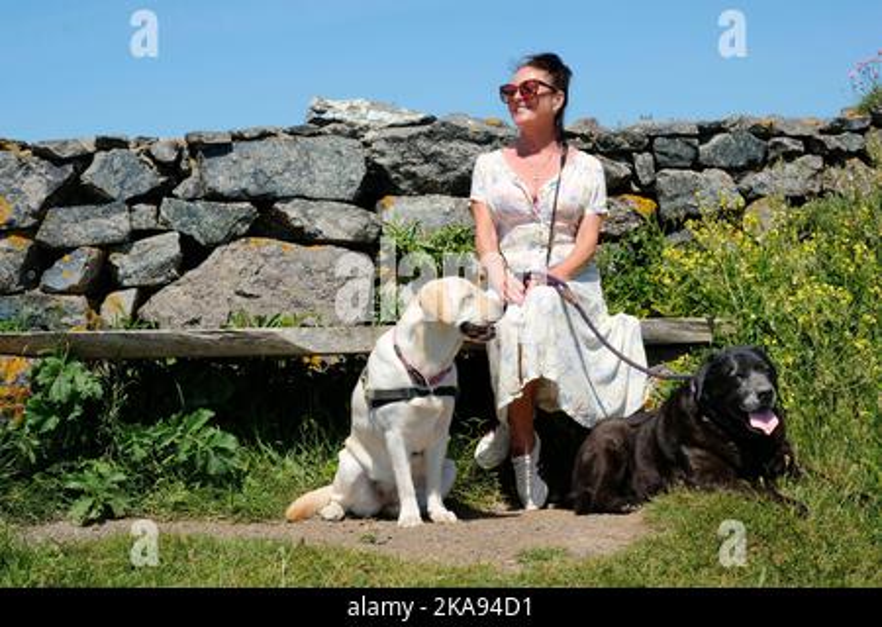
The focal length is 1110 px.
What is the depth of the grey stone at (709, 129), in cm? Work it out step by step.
Edges: (698, 130), (726, 128)
True size ≈ 21.3 cm
Apparent size = √((726 − 698)² + (130 − 128)²) = 28 px
Depth = focal length × true size ÷ apparent size = 1110 × 21.3 ÷ 28 = 844.4 cm
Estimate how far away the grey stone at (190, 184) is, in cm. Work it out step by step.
Edges: (171, 192), (205, 192)
True size ≈ 23.4 cm
Apparent size = 205 − 171 = 34 px
Depth = focal length × true size ÷ apparent size = 1110 × 23.4 ÷ 34 = 763.9 cm
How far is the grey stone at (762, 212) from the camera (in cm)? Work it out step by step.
Edges: (743, 214), (785, 214)
True size ≈ 30.2 cm
Apparent size = 785 − 743 = 42 px
Depth = focal length × true size ÷ apparent size = 1110 × 30.2 ÷ 42 = 798.1 cm
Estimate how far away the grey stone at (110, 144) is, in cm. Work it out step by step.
Edges: (94, 143), (129, 142)
True size ≈ 24.8 cm
Apparent size = √((129 − 94)² + (143 − 142)²) = 35 px
Depth = focal length × true size ÷ apparent size = 1110 × 24.8 ÷ 35 = 786.5 cm
